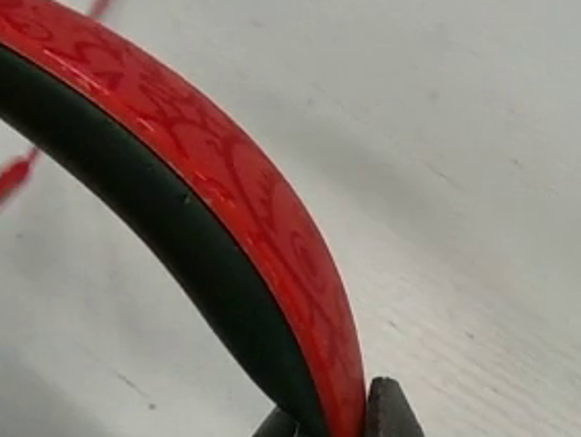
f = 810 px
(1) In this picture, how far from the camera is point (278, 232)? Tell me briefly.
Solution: The distance between the lens and point (278, 232) is 0.110 meters.
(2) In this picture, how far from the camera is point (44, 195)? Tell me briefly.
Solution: The distance between the lens and point (44, 195) is 0.331 meters.
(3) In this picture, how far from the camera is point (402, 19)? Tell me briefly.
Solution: The distance between the lens and point (402, 19) is 0.330 meters.
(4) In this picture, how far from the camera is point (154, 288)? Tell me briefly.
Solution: The distance between the lens and point (154, 288) is 0.312 meters.
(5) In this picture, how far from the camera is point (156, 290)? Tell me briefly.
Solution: The distance between the lens and point (156, 290) is 0.312 meters.
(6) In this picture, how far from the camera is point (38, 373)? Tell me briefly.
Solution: The distance between the lens and point (38, 373) is 0.309 meters.
